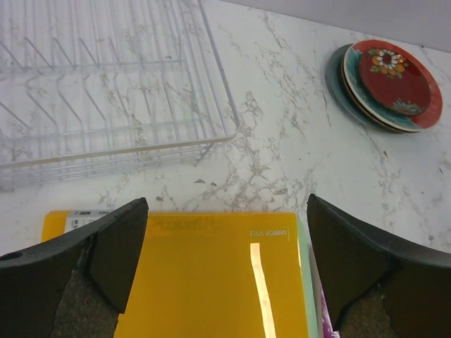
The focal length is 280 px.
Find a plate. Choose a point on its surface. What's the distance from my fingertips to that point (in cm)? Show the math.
Where the fingertips would meet: pixel (226, 204), depth: about 14.9 cm
Plate: pixel (392, 77), depth: about 54.0 cm
Ahead = object depth - fingertip depth = 54.0 - 14.9 = 39.1 cm
Right of the fingertips: about 32.3 cm
Down from the fingertips: about -20.2 cm
Total distance = sqrt(ahead^2 + right^2 + down^2) = sqrt(39.1^2 + 32.3^2 + (-20.2)^2) = 54.6 cm
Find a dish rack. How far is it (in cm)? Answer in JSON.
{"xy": [115, 87], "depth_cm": 42.0}
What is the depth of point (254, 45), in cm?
53.2
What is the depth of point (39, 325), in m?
0.069
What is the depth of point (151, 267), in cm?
32.5
